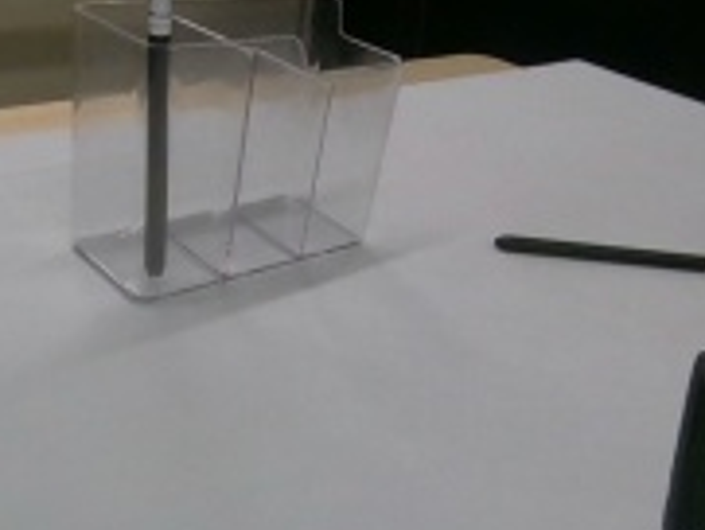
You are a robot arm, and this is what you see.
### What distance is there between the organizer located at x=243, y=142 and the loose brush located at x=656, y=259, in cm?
The distance is about 22.5cm.

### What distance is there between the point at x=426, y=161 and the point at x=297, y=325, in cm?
The distance is about 20.9cm.

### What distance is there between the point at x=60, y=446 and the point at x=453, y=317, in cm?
The distance is about 17.6cm.

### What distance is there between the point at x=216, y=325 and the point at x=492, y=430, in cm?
The distance is about 10.7cm.

